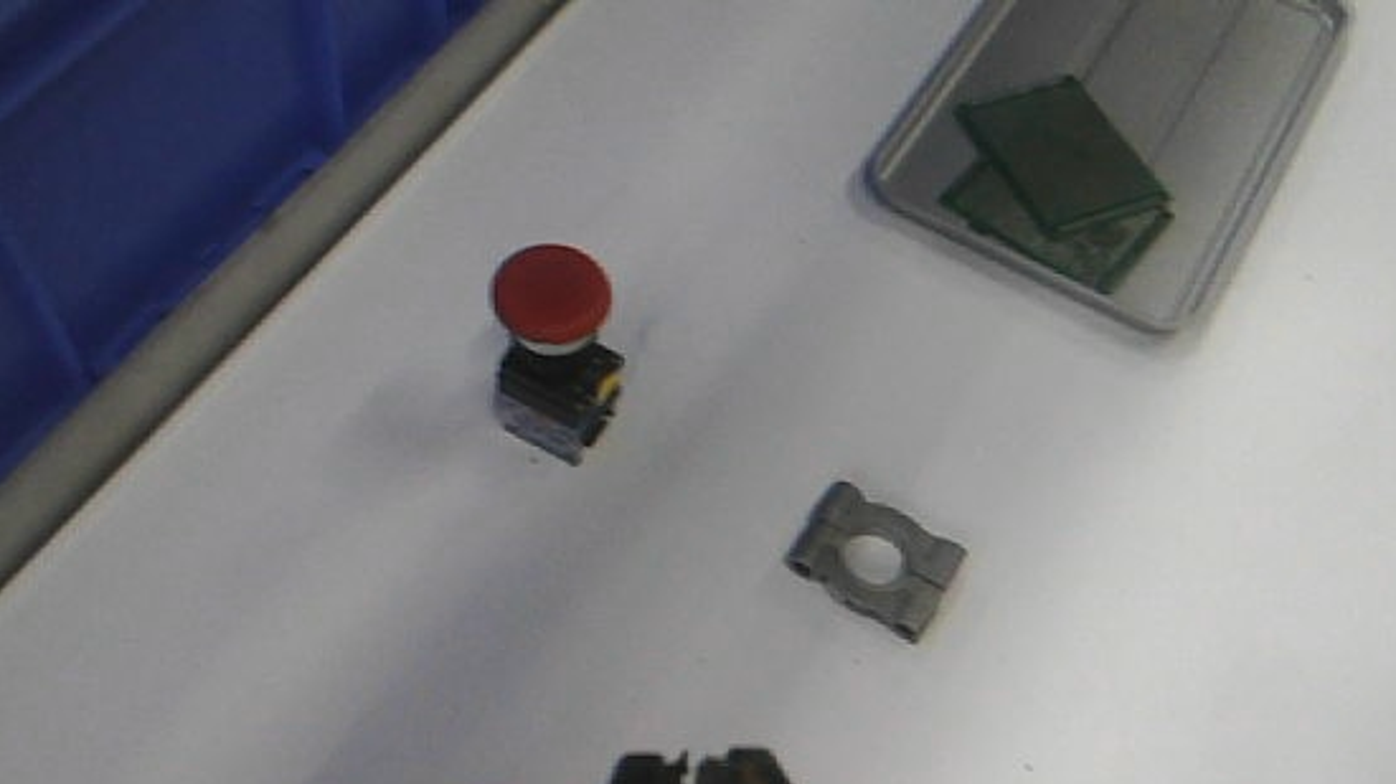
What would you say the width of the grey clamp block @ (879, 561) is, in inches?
About 2.1 in across.
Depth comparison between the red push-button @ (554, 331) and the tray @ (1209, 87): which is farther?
The tray is the farther one.
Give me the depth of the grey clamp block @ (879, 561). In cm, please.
I'd say 44.1 cm.
